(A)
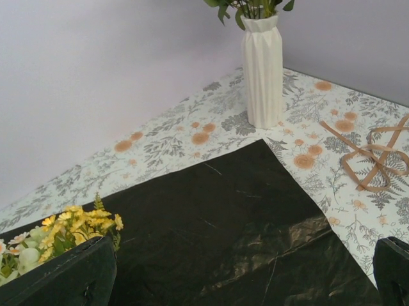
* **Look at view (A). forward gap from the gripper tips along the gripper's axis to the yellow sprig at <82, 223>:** 0.216m
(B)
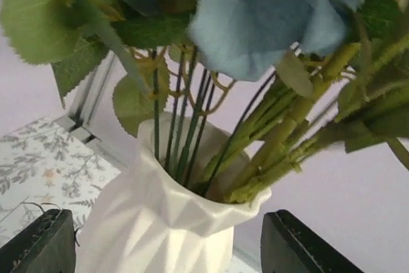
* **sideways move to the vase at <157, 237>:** left by 0.005m
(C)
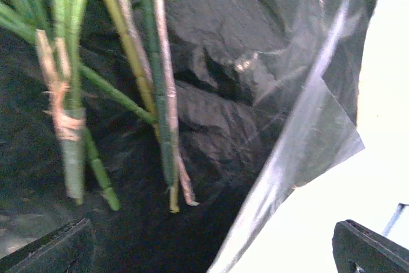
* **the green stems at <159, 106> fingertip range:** 0.095m
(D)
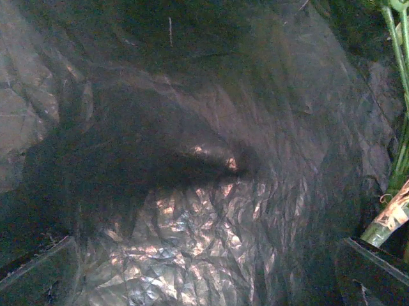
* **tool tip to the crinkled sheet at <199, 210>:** 0.028m
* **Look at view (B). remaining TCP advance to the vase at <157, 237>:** 0.064m
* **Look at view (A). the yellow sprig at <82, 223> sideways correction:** left by 0.213m
